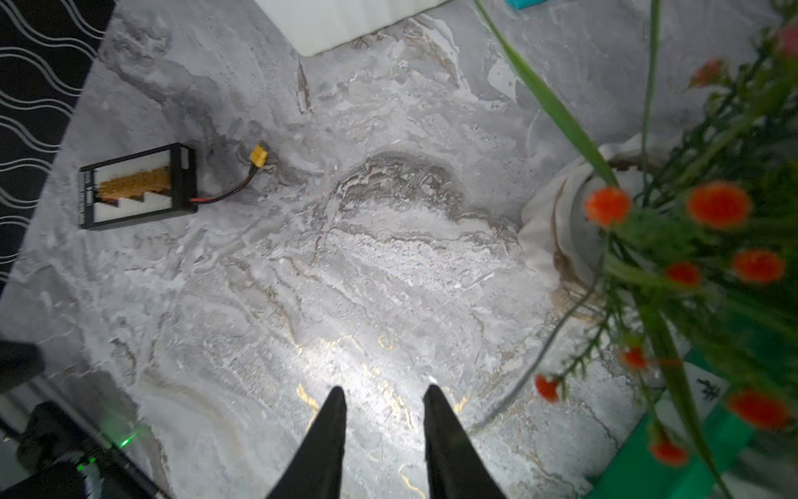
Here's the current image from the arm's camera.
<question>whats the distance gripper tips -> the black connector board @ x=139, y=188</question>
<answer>13.0 inches</answer>
